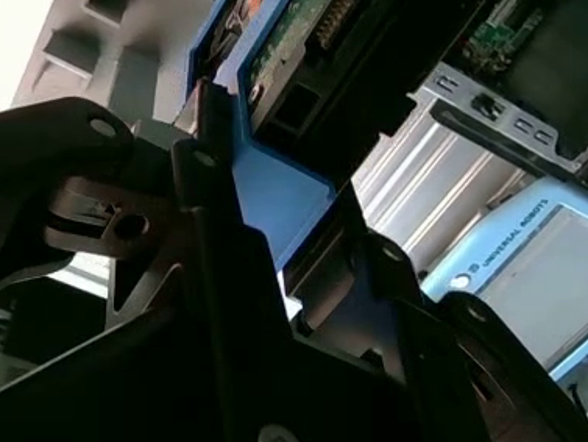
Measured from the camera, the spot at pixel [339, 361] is 9.1 cm away.
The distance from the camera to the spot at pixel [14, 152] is 8.8 cm.
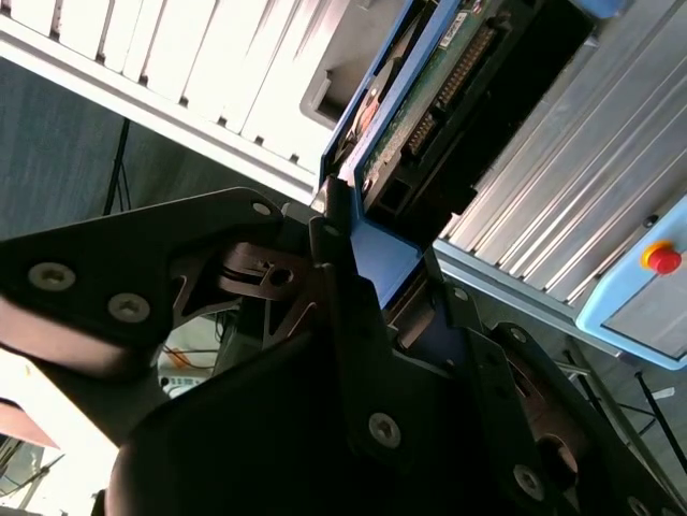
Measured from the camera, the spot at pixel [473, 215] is 47.9 cm away.
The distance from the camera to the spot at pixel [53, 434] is 7.0 cm.
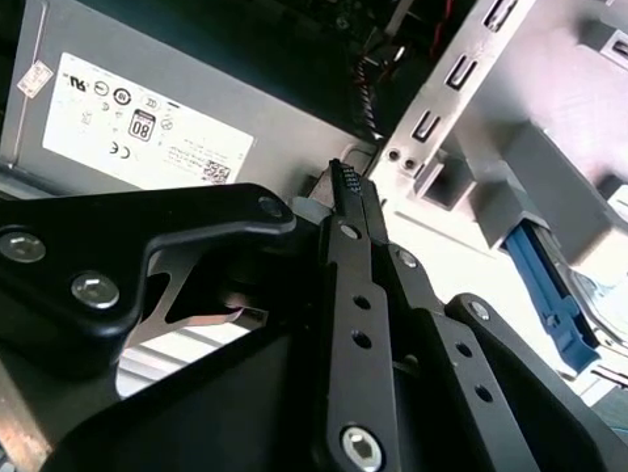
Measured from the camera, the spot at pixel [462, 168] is 35.5 cm away.
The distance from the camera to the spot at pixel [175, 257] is 9.4 cm.
